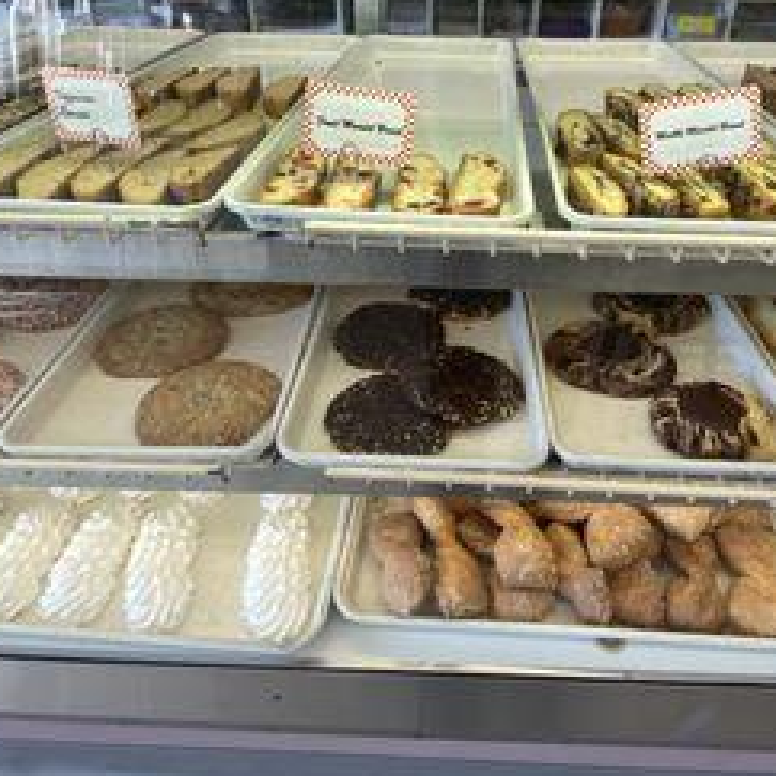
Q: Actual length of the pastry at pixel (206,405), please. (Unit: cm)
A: 12.8 centimeters end to end.
